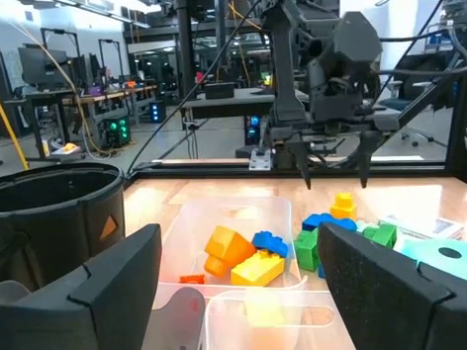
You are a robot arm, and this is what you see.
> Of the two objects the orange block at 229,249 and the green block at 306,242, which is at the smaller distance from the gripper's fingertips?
The orange block
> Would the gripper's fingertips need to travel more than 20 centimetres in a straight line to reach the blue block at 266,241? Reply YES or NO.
YES
